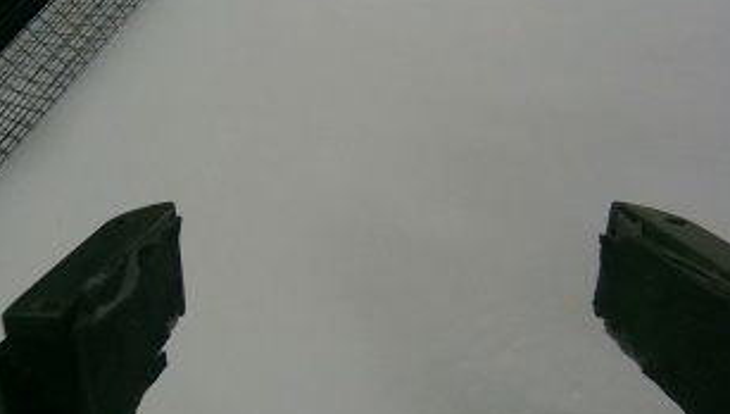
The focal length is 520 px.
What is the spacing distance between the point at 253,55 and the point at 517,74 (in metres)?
0.166

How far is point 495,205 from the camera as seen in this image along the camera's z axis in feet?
0.669

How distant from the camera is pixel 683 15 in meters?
0.219

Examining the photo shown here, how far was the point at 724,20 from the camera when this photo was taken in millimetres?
211

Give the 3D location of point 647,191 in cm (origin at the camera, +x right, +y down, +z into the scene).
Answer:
(9.9, -0.6, 18.5)

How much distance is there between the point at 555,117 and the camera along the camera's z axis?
215 mm

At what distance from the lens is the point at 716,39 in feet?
0.682

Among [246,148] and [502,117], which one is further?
[246,148]

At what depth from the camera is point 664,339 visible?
81mm

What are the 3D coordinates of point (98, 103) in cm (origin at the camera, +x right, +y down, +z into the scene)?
(-19.1, -7.4, 36.0)

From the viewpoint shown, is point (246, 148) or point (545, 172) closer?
point (545, 172)

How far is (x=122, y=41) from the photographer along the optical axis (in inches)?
15.47

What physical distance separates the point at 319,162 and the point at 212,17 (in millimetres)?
181

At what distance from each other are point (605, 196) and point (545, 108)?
0.049 m

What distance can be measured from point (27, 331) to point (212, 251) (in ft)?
0.623

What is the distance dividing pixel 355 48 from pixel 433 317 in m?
0.164

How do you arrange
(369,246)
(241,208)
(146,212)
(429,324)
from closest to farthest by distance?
(146,212)
(429,324)
(369,246)
(241,208)

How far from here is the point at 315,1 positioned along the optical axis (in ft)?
1.067

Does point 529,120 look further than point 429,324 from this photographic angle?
Yes

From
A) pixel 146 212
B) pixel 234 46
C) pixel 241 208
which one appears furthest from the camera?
pixel 234 46

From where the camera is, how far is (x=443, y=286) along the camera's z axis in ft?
0.637

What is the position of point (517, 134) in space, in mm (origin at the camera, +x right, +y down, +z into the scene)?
(63, -30, 218)

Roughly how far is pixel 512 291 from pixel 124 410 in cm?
14.0
